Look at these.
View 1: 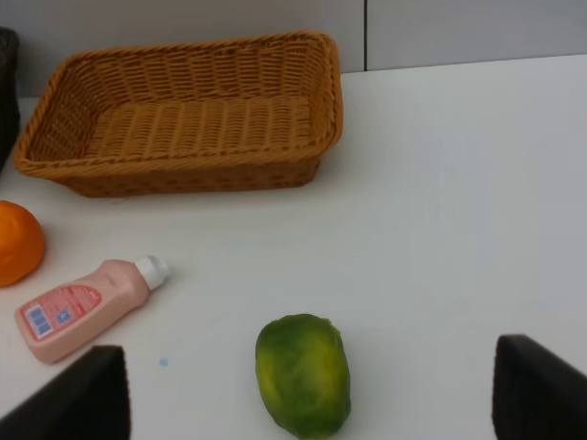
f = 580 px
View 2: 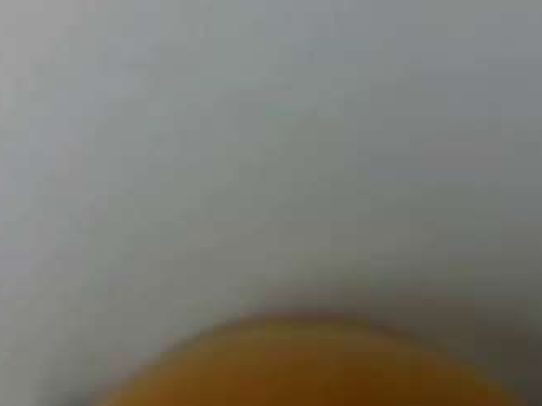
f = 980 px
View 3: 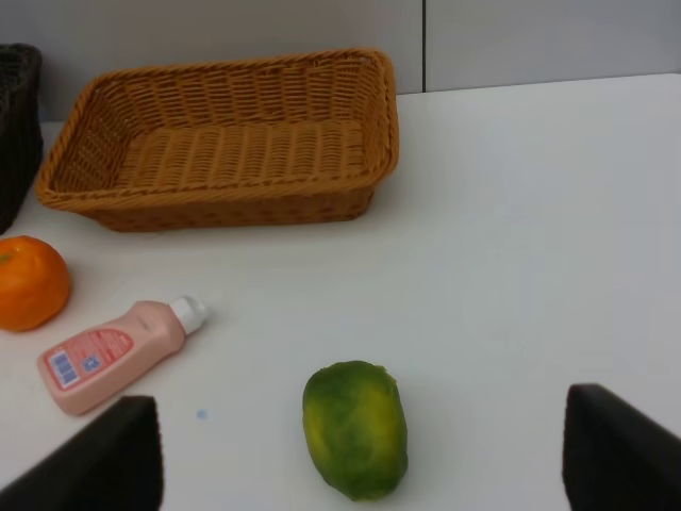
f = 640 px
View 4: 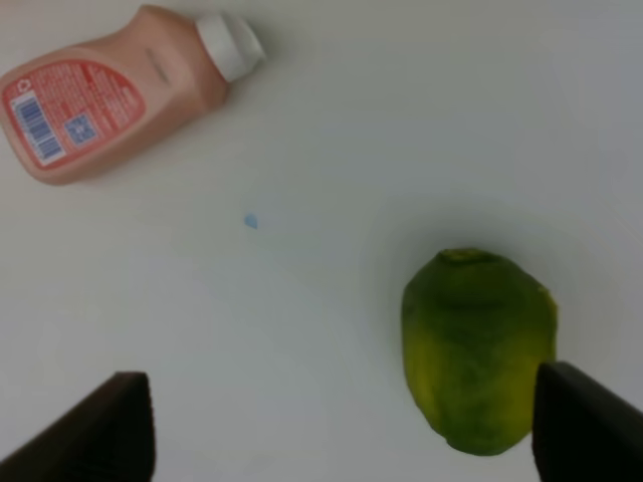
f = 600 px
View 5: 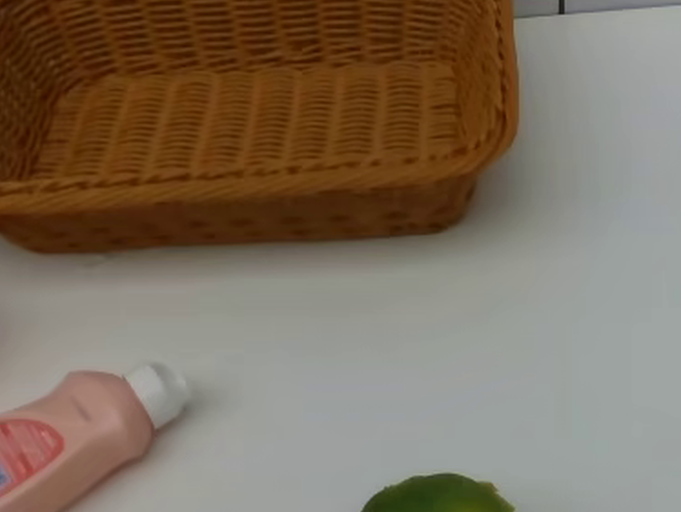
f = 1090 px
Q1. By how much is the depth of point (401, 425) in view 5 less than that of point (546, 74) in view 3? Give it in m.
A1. 0.202

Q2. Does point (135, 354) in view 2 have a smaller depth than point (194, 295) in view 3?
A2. Yep.

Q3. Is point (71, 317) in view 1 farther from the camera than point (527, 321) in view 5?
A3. Nope.

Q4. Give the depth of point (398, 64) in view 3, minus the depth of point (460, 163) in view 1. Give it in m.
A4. 0.112

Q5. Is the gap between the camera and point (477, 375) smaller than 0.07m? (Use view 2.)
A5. Nope.

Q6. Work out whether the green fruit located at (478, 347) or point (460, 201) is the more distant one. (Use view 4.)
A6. point (460, 201)

